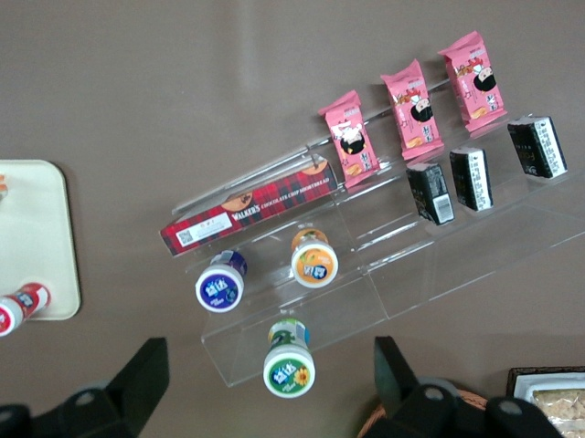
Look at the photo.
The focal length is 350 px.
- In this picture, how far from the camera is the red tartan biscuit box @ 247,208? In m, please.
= 0.453
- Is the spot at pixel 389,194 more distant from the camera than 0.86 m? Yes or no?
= no
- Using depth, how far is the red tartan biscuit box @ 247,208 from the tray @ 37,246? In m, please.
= 0.386
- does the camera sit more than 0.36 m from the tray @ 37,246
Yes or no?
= yes
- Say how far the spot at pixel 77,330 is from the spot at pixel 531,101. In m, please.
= 0.838
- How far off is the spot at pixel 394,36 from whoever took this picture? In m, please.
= 0.522
